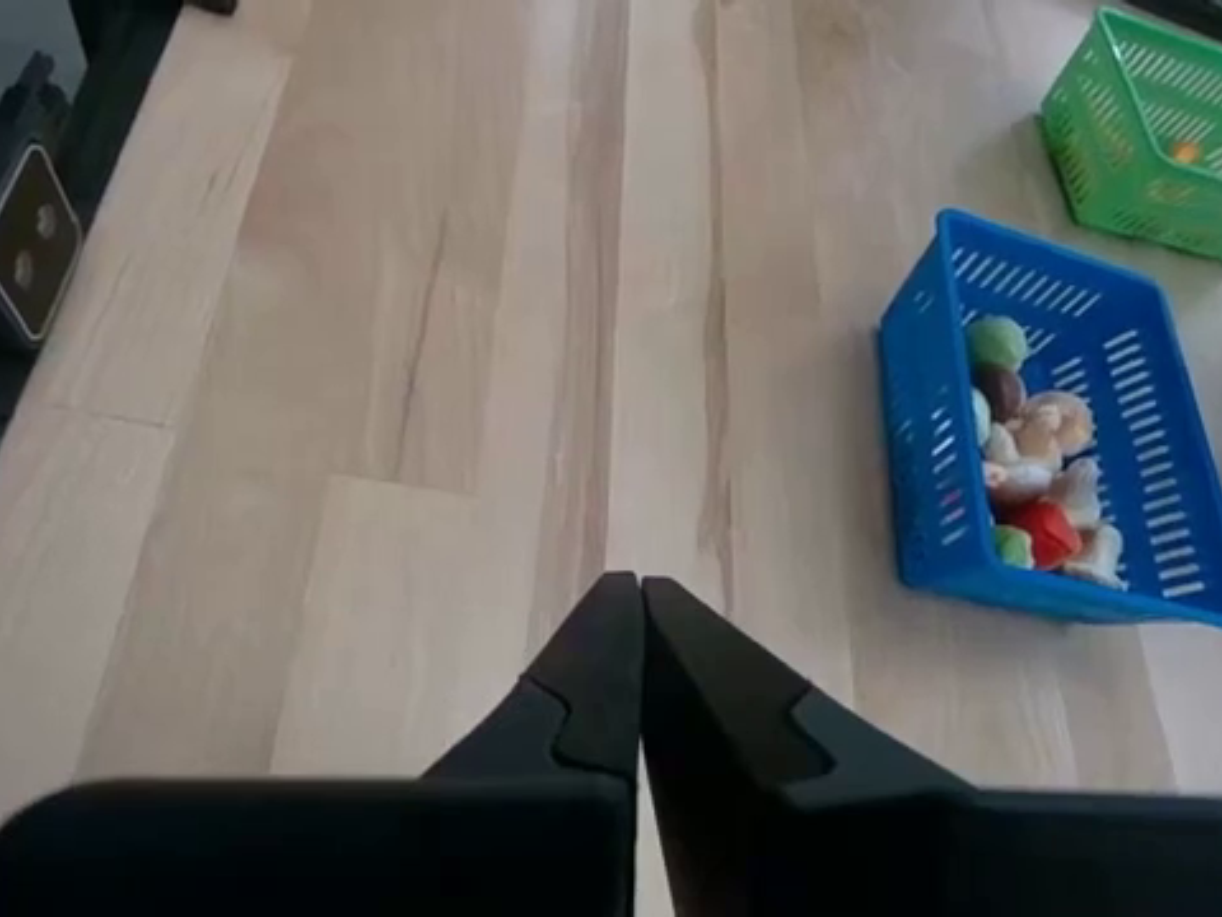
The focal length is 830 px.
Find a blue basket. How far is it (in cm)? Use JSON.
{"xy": [1085, 306], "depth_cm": 35.5}
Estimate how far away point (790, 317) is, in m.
0.352
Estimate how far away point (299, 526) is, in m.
0.252
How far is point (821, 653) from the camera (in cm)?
29.0
